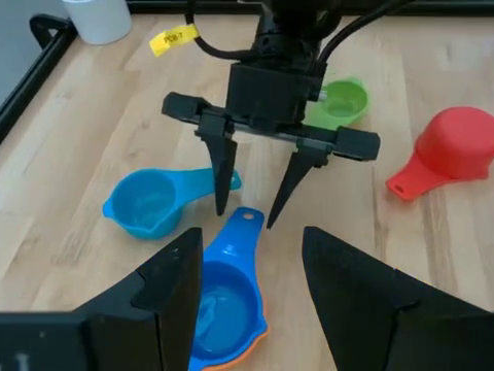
Check whether the width of the red cup @ (459, 144) is under 30 mm. Answer yes or no. No.
What's the depth of the blue measuring cup @ (152, 194) in this frame? Answer in a sentence. As far as I can tell, the blue measuring cup @ (152, 194) is 373 mm from the camera.
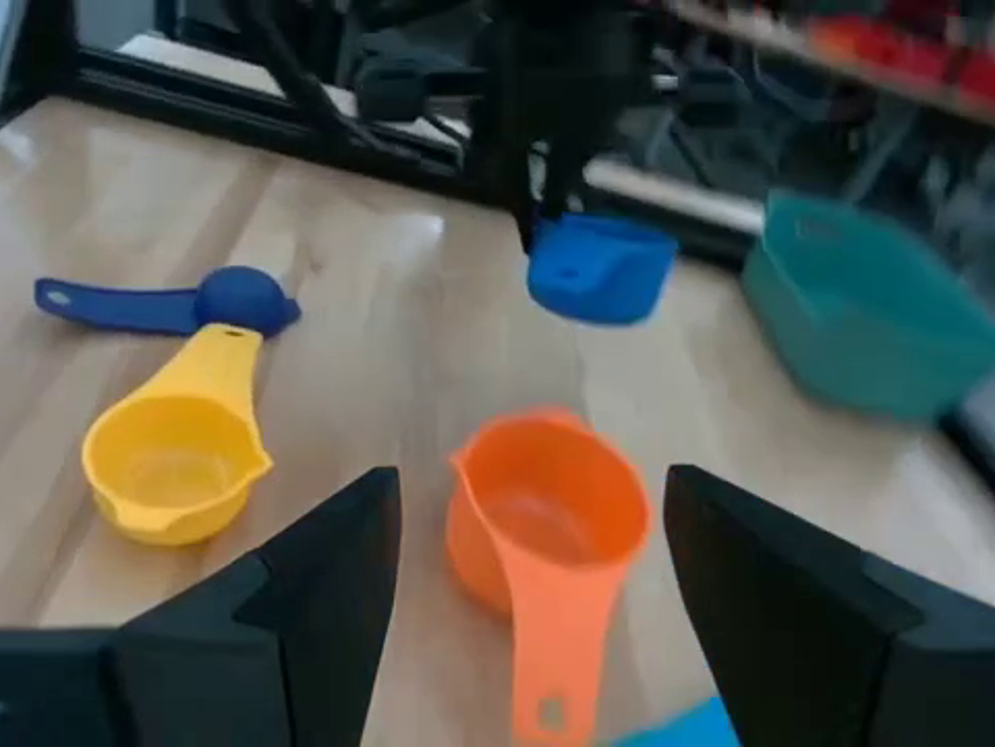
Check whether the width of the yellow cup @ (175, 457) is under 160 mm. Answer yes or no. Yes.
What's the depth of the yellow cup @ (175, 457) in this frame? Answer in a sentence. As far as I can tell, the yellow cup @ (175, 457) is 290 mm from the camera.
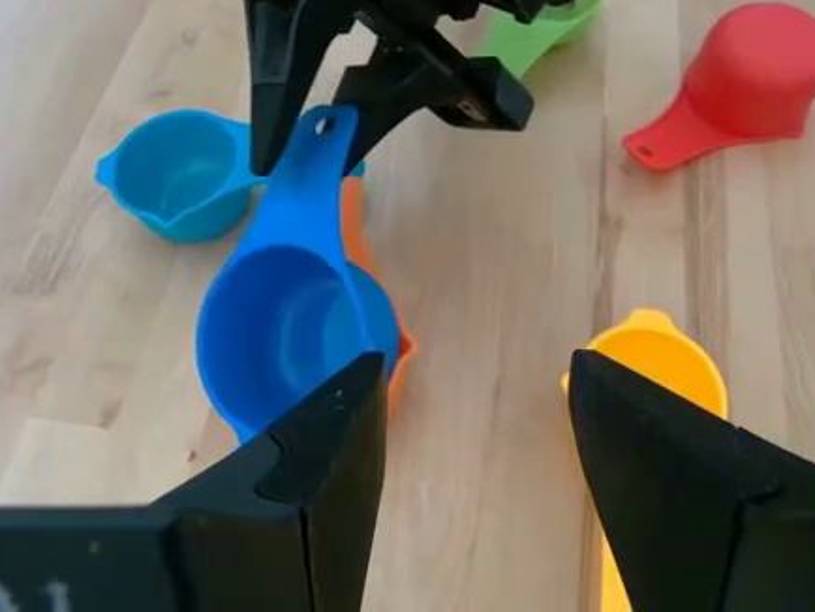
What's the depth of the red cup @ (759, 74) in this frame? Answer in a sentence. As far as I can tell, the red cup @ (759, 74) is 337 mm from the camera.
